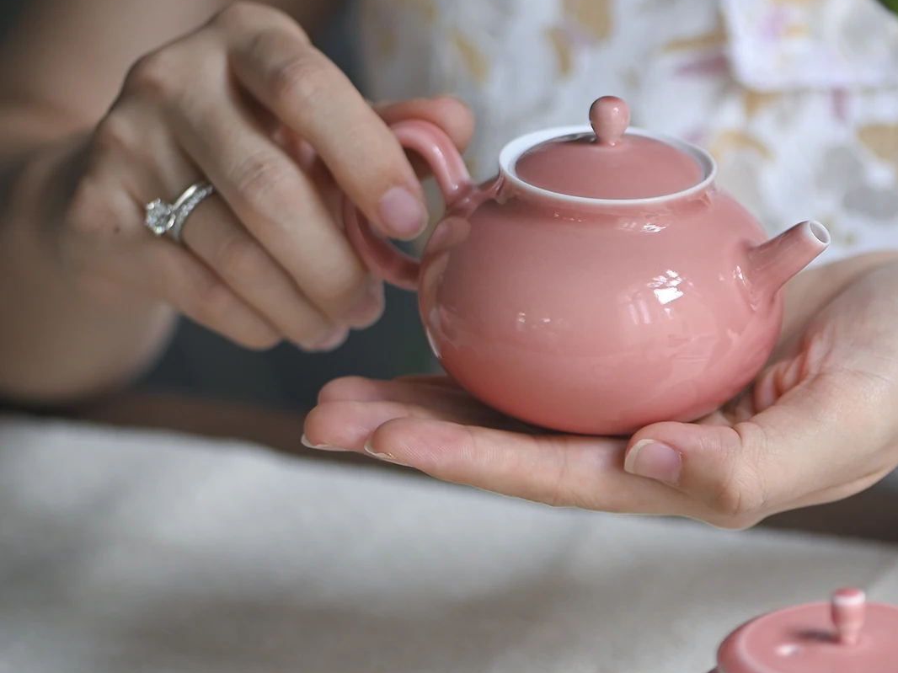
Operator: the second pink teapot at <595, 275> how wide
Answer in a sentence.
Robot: The width across the second pink teapot at <595, 275> works out to 110mm.
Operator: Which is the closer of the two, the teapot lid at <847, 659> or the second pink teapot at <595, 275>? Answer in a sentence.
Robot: Of the teapot lid at <847, 659> and the second pink teapot at <595, 275>, the lower depth value goes to the teapot lid.
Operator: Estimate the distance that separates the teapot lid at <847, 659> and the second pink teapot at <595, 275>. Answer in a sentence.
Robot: The teapot lid at <847, 659> and the second pink teapot at <595, 275> are 130mm apart.
